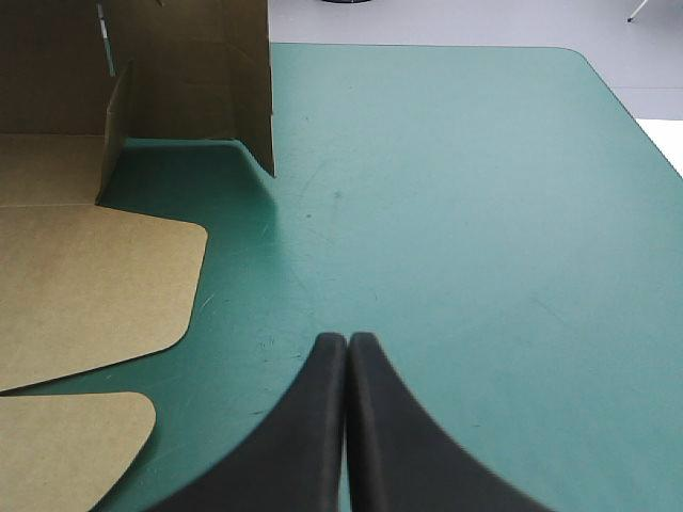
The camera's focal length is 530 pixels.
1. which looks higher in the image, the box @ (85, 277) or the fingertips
The box @ (85, 277).
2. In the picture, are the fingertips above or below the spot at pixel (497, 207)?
Below.
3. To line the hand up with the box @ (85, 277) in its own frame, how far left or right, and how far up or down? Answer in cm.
17.7 cm left and 8.6 cm down.
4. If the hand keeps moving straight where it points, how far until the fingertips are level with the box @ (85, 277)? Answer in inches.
Approx. 8.9 in.
